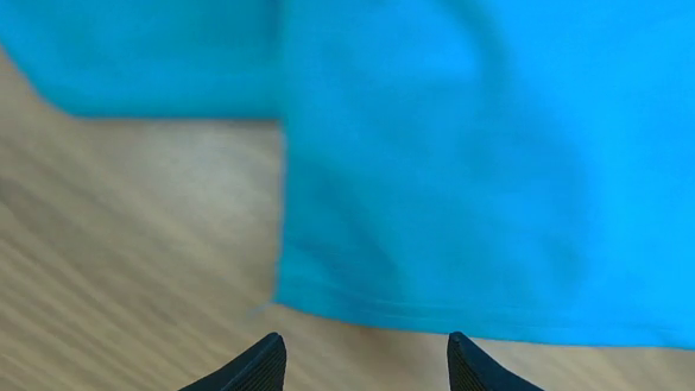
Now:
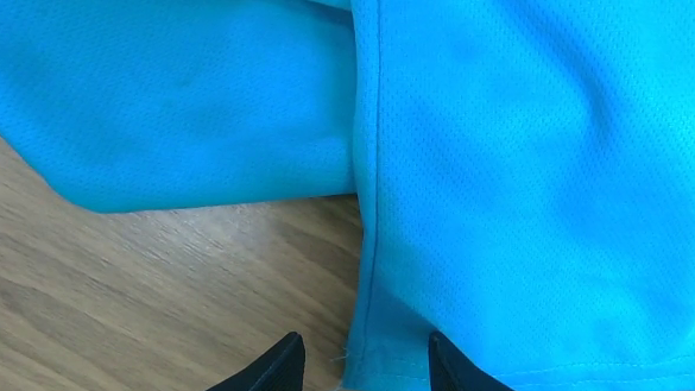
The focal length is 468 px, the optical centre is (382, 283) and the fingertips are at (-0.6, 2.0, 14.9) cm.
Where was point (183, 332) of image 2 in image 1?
[139, 236]
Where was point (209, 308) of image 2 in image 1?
[161, 217]
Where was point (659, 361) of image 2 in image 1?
[559, 311]
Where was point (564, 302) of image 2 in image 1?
[465, 243]
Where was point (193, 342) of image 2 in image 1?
[147, 247]
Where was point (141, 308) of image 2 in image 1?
[106, 210]
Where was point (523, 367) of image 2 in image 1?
[433, 301]
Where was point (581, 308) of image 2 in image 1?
[485, 249]
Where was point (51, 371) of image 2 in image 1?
[27, 260]
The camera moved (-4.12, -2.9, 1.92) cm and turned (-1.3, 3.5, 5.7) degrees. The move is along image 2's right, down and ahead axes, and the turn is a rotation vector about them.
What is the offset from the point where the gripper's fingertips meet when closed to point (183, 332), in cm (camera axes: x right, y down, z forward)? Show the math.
Match in image 1: (139, 236)
Lens distortion: small
With the camera's turn undone = (139, 236) rotated by (1.3, -3.5, -5.7) degrees = (97, 250)
Disparity in x = 97 - 183 = -86 px
Pixels from centre = 97 - 382 = -285 px
Depth = (focal length * move right - pixels from centre * move ahead) / disparity = (468 * (-4.12) - (-285) * 1.92) / (-86) = (-1928.16 - (-547.2)) / (-86) = -1380.96 / (-86) = 16.1 cm
Right of the camera = (x - centre x) * depth / focal length = (183 - 382) * 16.1 / 468 = -6.8 cm
Down from the camera = (y - centre y) * depth / focal length = (332 - 283) * 16.1 / 468 = 1.7 cm
From the fingertips = (right, down, depth) - fingertips = (-6.8, 1.7, 16.1) - (-0.6, 2.0, 14.9) = (-6.2, -0.3, 1.2) cm
Between the fingers? no
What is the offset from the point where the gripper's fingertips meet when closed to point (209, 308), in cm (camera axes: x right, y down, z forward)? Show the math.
Match in image 1: (161, 217)
Lens distortion: small
With the camera's turn undone = (161, 217) rotated by (1.3, -3.5, -5.7) degrees = (118, 228)
Disparity in x = 118 - 209 = -91 px
Pixels from centre = 118 - 382 = -264 px
Depth = (focal length * move right - pixels from centre * move ahead) / disparity = (468 * (-4.12) - (-264) * 1.92) / (-91) = (-1928.16 - (-506.88)) / (-91) = -1421.28 / (-91) = 15.6 cm
Right of the camera = (x - centre x) * depth / focal length = (209 - 382) * 15.6 / 468 = -5.8 cm
Down from the camera = (y - centre y) * depth / focal length = (308 - 283) * 15.6 / 468 = 0.8 cm
From the fingertips = (right, down, depth) - fingertips = (-5.8, 0.8, 15.6) - (-0.6, 2.0, 14.9) = (-5.2, -1.2, 0.7) cm
Between the fingers? no
